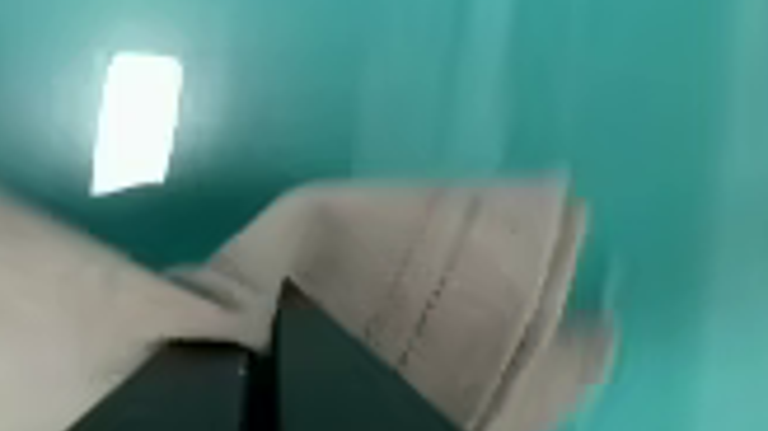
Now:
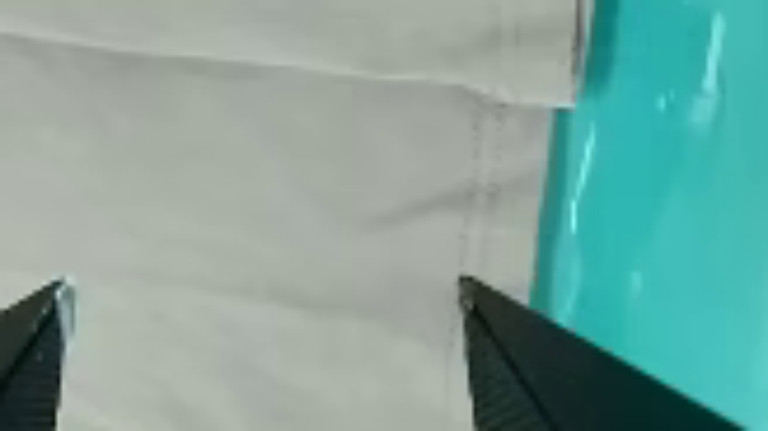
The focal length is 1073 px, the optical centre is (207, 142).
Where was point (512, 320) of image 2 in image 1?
on the gripper
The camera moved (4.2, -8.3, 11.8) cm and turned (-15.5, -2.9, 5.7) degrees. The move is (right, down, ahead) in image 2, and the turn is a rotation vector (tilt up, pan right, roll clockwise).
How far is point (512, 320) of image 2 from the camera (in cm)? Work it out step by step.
In image 1: it moves with the camera, so can't triangulate
Estimated depth ≈ 14.6 cm
